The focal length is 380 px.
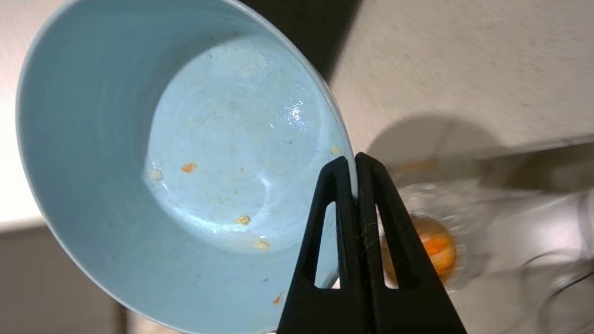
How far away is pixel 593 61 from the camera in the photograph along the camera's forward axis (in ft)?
1.128

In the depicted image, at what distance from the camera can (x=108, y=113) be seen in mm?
176

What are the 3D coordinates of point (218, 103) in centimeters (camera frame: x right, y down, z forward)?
(-3.5, -2.9, 18.0)

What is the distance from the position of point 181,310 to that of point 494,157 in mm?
318

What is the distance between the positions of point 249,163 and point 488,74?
29.9cm

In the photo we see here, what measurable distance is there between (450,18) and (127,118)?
34.8cm

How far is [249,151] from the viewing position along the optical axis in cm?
18.2

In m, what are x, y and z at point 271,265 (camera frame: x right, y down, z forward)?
(-0.012, 0.046, 0.177)

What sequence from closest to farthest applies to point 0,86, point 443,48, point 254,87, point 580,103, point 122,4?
point 122,4, point 254,87, point 580,103, point 443,48, point 0,86

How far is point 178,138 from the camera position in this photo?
0.613ft

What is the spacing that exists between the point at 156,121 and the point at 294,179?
7.1 cm

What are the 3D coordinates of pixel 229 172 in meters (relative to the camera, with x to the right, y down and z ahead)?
(-0.032, 0.003, 0.187)

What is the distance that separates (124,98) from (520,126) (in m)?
0.340

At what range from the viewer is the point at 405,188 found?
1.264 ft

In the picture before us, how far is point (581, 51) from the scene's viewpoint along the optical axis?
34.9 cm

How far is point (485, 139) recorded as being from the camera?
363mm

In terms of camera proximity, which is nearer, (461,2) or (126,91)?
(126,91)

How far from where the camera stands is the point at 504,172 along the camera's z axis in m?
0.357

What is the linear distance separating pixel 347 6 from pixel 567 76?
23.8 centimetres

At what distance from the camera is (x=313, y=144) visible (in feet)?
0.559

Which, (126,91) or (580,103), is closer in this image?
(126,91)

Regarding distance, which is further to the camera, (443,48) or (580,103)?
(443,48)

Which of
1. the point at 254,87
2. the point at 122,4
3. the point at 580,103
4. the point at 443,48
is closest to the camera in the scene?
the point at 122,4
